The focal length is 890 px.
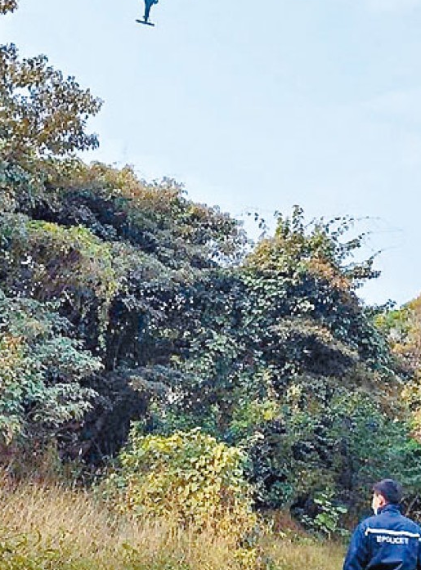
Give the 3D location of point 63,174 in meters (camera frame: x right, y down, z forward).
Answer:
(-2.36, -1.77, 14.53)

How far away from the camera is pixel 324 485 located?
17594mm

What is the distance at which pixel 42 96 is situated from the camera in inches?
532

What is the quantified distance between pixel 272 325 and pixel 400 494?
9952 millimetres

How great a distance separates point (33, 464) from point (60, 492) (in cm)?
168

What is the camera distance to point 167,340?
16.1 m

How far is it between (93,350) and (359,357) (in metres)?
5.34

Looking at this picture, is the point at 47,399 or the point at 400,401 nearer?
the point at 47,399

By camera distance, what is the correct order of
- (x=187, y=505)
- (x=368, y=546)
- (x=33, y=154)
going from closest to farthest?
(x=368, y=546) < (x=187, y=505) < (x=33, y=154)

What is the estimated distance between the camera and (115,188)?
1601 centimetres

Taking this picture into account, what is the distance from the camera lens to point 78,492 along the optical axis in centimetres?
1124

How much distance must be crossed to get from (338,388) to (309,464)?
1720 mm

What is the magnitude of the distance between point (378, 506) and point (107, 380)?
29.2ft

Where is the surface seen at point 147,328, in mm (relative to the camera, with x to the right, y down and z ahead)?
(-1097, 759, 15548)

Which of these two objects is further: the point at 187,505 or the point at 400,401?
the point at 400,401

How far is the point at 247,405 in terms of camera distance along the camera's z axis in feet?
53.1

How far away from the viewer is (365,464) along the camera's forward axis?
63.0 feet

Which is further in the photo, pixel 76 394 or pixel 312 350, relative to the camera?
pixel 312 350

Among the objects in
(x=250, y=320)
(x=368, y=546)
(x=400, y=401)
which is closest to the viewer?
(x=368, y=546)

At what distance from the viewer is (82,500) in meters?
9.96

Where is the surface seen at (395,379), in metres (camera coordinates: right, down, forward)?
(3.79, 1.93, 18.09)

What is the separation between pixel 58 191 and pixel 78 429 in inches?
157

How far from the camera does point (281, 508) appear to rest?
16.9m
